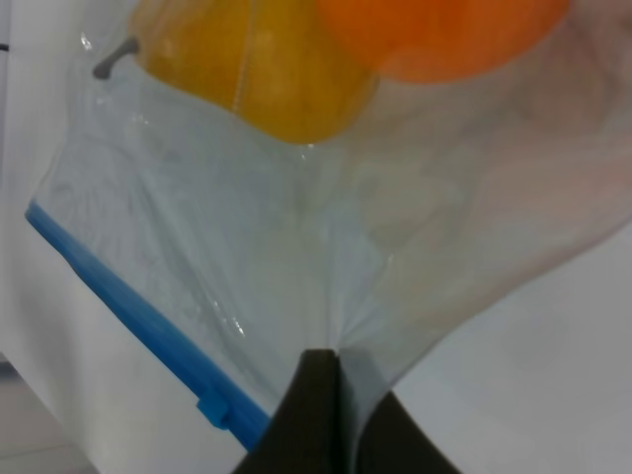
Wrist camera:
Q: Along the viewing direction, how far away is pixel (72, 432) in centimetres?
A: 45.0
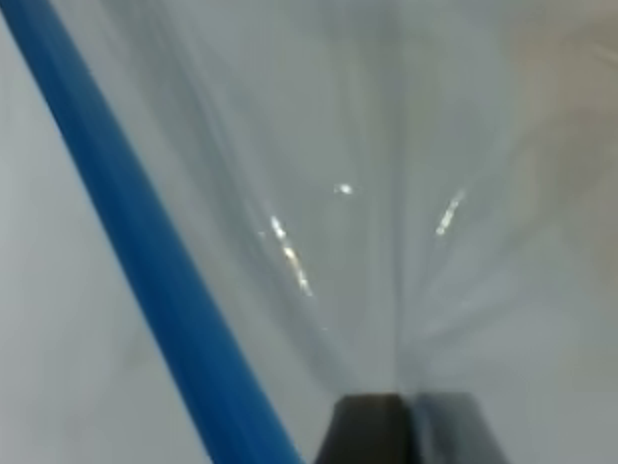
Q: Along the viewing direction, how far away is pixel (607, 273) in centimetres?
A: 23.2
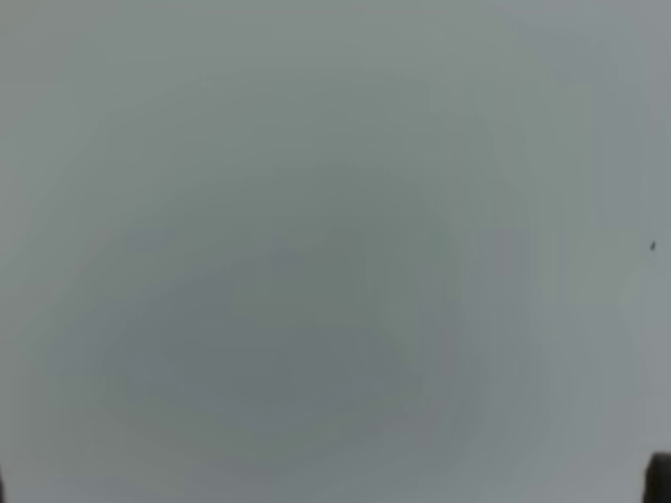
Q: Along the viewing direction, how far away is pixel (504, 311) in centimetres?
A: 44.9
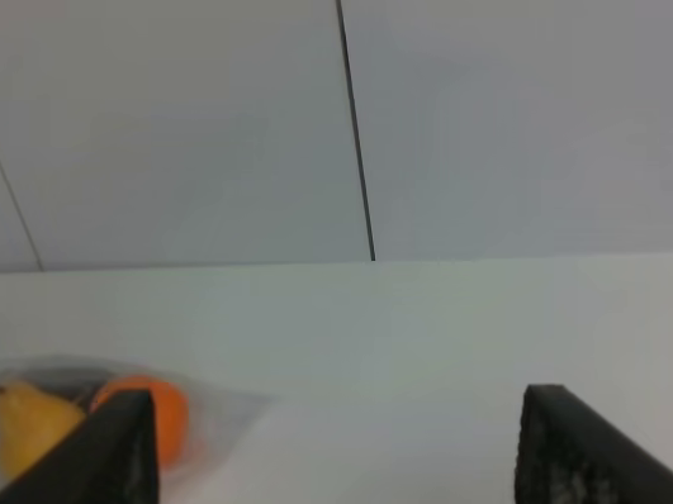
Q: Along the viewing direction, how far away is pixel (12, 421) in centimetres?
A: 55.9
